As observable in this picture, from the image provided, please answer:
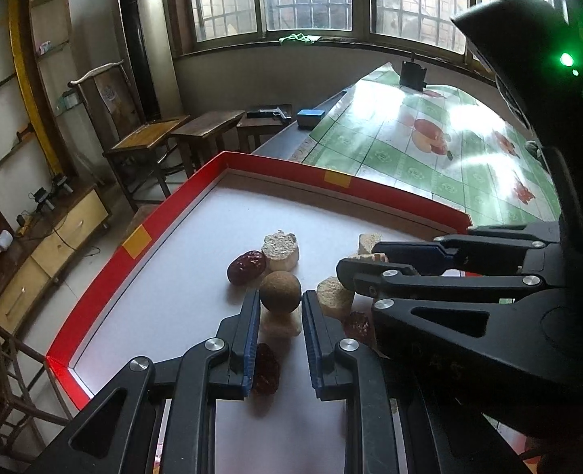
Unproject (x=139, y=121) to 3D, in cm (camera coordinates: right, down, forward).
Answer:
(-101.2, -78.8, 132.5)

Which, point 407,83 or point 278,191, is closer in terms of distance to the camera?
point 278,191

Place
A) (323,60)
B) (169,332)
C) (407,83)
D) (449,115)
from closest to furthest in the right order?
1. (169,332)
2. (449,115)
3. (407,83)
4. (323,60)

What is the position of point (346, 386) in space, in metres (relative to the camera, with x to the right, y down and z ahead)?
(0.018, 0.046, 0.066)

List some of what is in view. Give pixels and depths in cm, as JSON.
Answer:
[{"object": "red-rimmed tray", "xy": [177, 217], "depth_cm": 21.2}, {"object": "pale chunk", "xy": [278, 325], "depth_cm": 12.6}, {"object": "red date", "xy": [266, 370], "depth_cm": 11.6}, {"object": "brown round fruit", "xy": [280, 296], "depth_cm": 11.5}]

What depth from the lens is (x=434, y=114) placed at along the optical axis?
0.36 m

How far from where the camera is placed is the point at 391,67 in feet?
1.61

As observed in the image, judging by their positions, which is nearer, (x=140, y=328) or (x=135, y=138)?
(x=140, y=328)

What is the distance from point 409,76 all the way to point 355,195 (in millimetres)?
413

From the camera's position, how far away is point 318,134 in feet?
0.99

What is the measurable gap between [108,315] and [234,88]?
167.9 centimetres

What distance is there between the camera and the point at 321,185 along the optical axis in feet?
0.78

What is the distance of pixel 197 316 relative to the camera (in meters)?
0.15

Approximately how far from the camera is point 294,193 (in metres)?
0.24

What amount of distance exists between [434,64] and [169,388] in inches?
58.06

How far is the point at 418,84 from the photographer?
419 millimetres

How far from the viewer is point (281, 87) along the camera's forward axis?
4.385ft

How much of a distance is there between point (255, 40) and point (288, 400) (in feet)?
5.89
